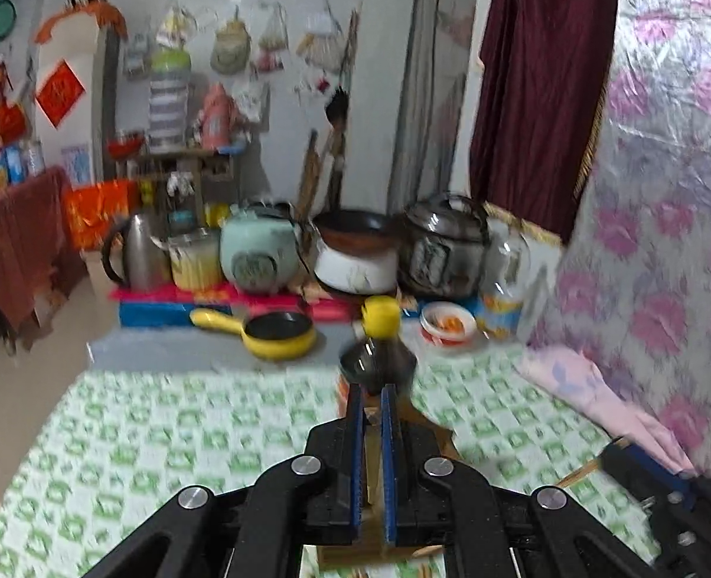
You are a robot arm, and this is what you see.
- In this image, which is closer: the spot at pixel (318, 400) or the spot at pixel (421, 441)?
- The spot at pixel (421, 441)
- How far is the spot at pixel (257, 396) from where the picture was taken?
- 58 centimetres
- Depth reading at the spot at pixel (118, 163)?
- 179 centimetres
- What's the camera's distance to the spot at pixel (352, 168)?
- 220 centimetres
- depth from camera for the spot at pixel (258, 172)
- 229 centimetres
- For this image, determine the depth of the spot at pixel (404, 176).
- 225 centimetres
